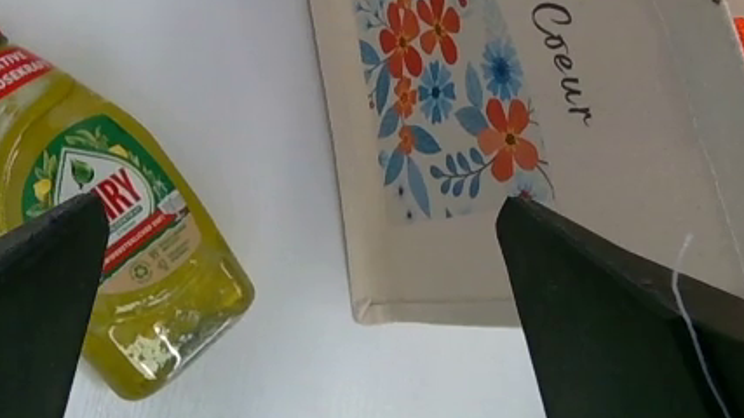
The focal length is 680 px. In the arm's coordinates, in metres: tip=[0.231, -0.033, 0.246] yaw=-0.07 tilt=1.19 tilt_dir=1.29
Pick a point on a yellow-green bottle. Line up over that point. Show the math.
Yellow-green bottle: pixel (143, 220)
Going straight down, the gripper lands at: (126, 265)
Offset right in the image ≈ 0.007 m
Offset up in the image ≈ 0.022 m
Image right, in the arm's axes = (cos(yaw), sin(yaw)) = (cos(-0.07), sin(-0.07)) = (0.998, -0.070)
Image up, in the arm's axes = (-sin(yaw), cos(yaw)) = (0.070, 0.998)
Move = offset right × image right + offset up × image up = 0.007 × (0.998, -0.070) + 0.022 × (0.070, 0.998) = (0.009, 0.021) m
Target = tip + move = (0.231, -0.033) + (0.009, 0.021) = (0.240, -0.012) m
Length of the move = √(0.009² + 0.021²) = 0.023 m
Already lined up (within 0.02 m)? 0.023 ≥ 0.02, so no
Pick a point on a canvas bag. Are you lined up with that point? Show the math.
Canvas bag: pixel (523, 35)
Going straight down, the gripper lands at: (126, 265)
Offset right in the image ≈ 0.141 m
Offset up in the image ≈ 0.099 m
Image right, in the arm's axes = (cos(yaw), sin(yaw)) = (cos(-0.07), sin(-0.07)) = (0.998, -0.070)
Image up, in the arm's axes = (-sin(yaw), cos(yaw)) = (0.070, 0.998)
Move = offset right × image right + offset up × image up = 0.141 × (0.998, -0.070) + 0.099 × (0.070, 0.998) = (0.148, 0.089) m
Target = tip + move = (0.231, -0.033) + (0.148, 0.089) = (0.379, 0.056) m
Length of the move = √(0.148² + 0.089²) = 0.173 m
Lined up (within 0.02 m)? 0.173 ≥ 0.02, so no
